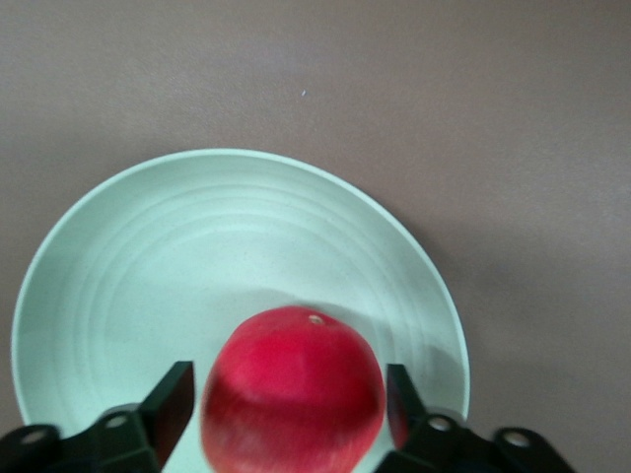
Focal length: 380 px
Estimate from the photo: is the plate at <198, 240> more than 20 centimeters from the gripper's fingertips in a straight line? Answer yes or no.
No.
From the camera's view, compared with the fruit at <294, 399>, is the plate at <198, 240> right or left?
Left.
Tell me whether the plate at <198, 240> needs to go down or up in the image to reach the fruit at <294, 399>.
Down.
